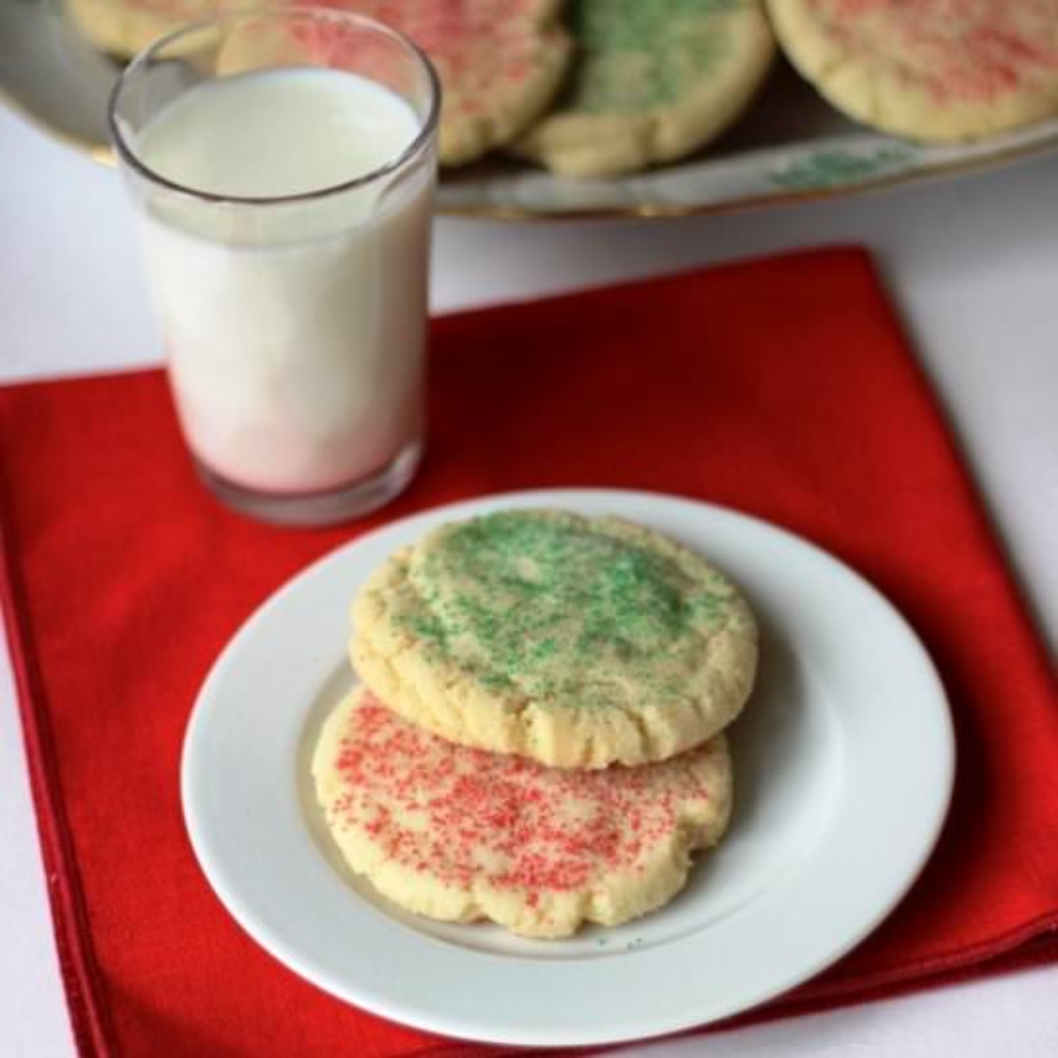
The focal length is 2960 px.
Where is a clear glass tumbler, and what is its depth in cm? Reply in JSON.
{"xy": [287, 251], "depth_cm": 64.8}
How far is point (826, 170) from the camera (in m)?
0.747
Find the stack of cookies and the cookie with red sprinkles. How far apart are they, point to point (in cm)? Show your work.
Stack of cookies: pixel (535, 722), depth ≈ 58.7 cm
Cookie with red sprinkles: pixel (512, 824), depth ≈ 59.0 cm
Offset in the image plane ≈ 2.1 cm
Depth offset = 59.0 - 58.7 = 0.3 cm
Total distance = √(offset in the image plane² + depth offset²) = √(2.1² + 0.3²) = 2.1 cm
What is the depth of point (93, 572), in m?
0.685
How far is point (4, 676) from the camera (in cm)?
66.4
